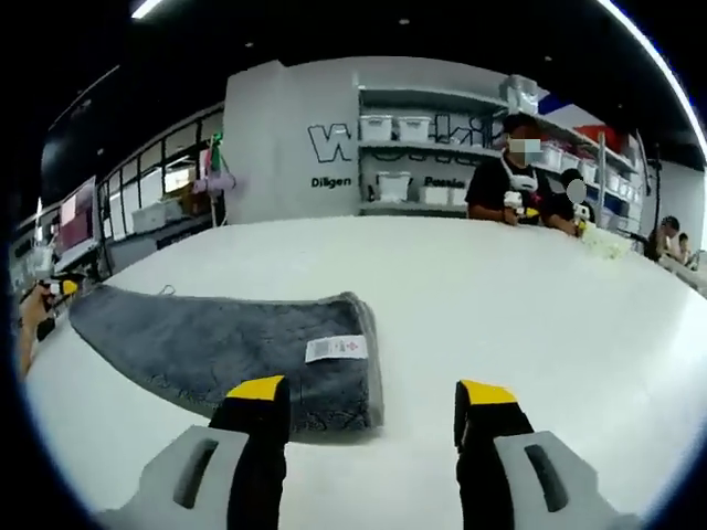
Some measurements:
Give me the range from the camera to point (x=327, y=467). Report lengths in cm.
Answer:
~10.5cm
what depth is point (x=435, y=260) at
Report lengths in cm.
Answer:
~44.8cm
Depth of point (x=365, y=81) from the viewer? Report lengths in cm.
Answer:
~204.0cm
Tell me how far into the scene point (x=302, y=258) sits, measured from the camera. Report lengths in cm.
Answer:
~47.7cm
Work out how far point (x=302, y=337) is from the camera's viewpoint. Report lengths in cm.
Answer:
~21.3cm
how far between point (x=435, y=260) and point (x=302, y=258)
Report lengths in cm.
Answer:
~27.3cm
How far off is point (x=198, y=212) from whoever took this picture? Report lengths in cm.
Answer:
~222.1cm
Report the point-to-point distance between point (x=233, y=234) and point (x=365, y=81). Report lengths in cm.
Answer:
~252.1cm
